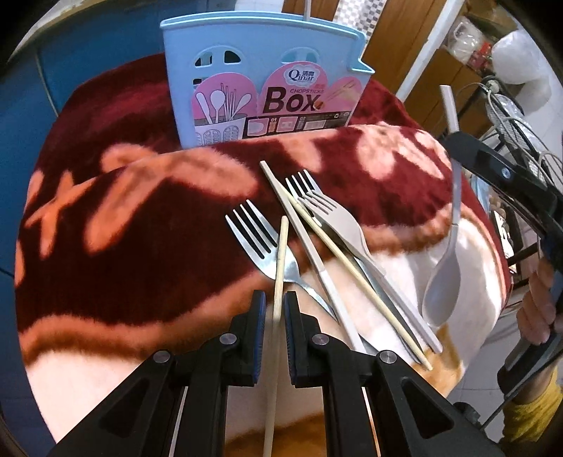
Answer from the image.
Which one is deeper in the image, the beige fork near x=334, y=218 or pixel x=323, y=134?
pixel x=323, y=134
If I drew a straight line from pixel x=259, y=85 to pixel x=266, y=287, how long would it be in cm? Number only.
14
How long would a straight line from the steel fork near x=260, y=243 to the light blue utensil box near x=267, y=70 be in cm? Number only.
13
Give me the range from the camera to the wooden chopstick near x=282, y=253. In cm, please. Number only.
13
